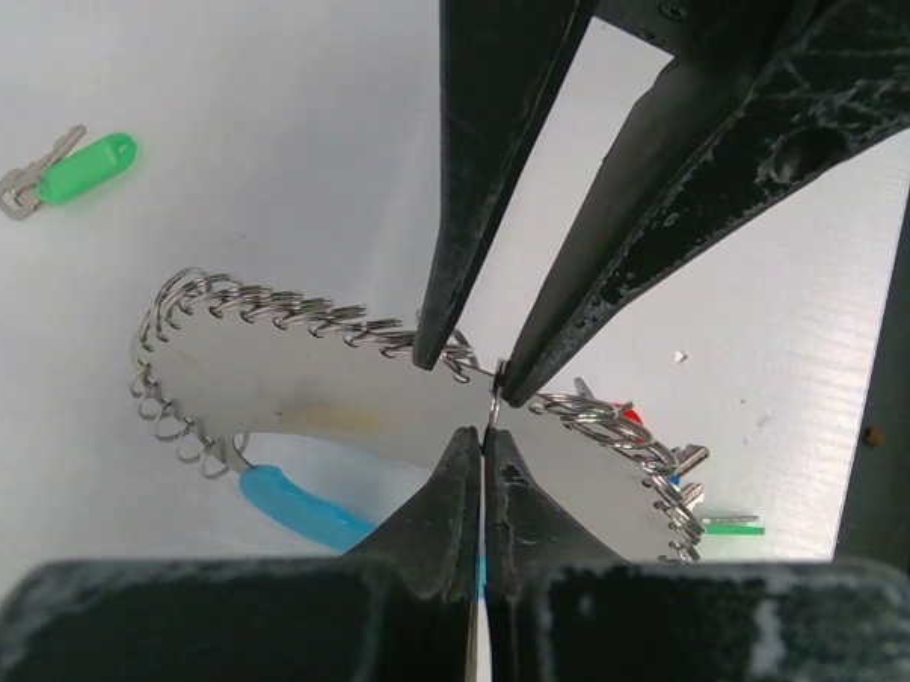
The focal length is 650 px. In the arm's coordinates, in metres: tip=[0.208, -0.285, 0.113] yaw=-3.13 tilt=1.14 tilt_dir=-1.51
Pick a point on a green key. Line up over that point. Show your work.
Green key: pixel (85, 169)
Spot straight below the gripper: (515, 478)
Gap right in the image ≈ -0.191 m
Gap up in the image ≈ 0.139 m
Image right, in the arm's axes = (cos(yaw), sin(yaw)) = (cos(-3.13), sin(-3.13)) = (-1.000, -0.012)
Image up, in the arm's axes = (-sin(yaw), cos(yaw)) = (0.012, -1.000)
Move = gap right × image right + gap up × image up = -0.191 × (-1.000, -0.012) + 0.139 × (0.012, -1.000) = (0.193, -0.137) m
Goal = tip + move = (0.208, -0.285) + (0.193, -0.137) = (0.401, -0.422) m
Distance to move = √(0.193² + (-0.137)²) = 0.237 m
Already lined up (within 0.02 m)? 0.237 ≥ 0.02, so no
